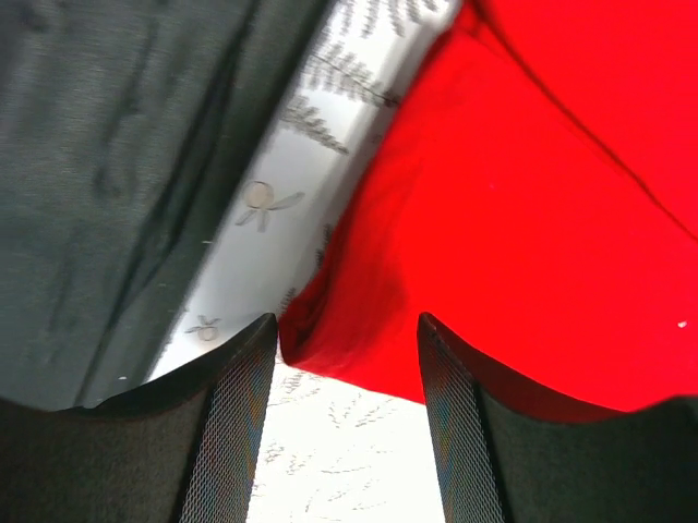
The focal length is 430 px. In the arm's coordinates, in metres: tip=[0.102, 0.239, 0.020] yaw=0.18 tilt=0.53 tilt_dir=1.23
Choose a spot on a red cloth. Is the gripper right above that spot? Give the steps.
Red cloth: at (525, 206)
Where the gripper would land: (345, 321)
Offset right in the picture ≈ 0.067 m
Offset up in the picture ≈ 0.035 m
Picture right, in the arm's axes = (cos(yaw), sin(yaw)) = (cos(0.18), sin(0.18)) = (0.984, 0.179)
Picture up, in the arm's axes = (-sin(yaw), cos(yaw)) = (-0.179, 0.984)
Move = offset right × picture right + offset up × picture up = 0.067 × (0.984, 0.179) + 0.035 × (-0.179, 0.984) = (0.060, 0.046) m
Target = tip + move = (0.102, 0.239) + (0.060, 0.046) = (0.162, 0.285) m
Length of the move = √(0.060² + 0.046²) = 0.076 m
Lined up (within 0.02 m)? 0.076 ≥ 0.02, so no
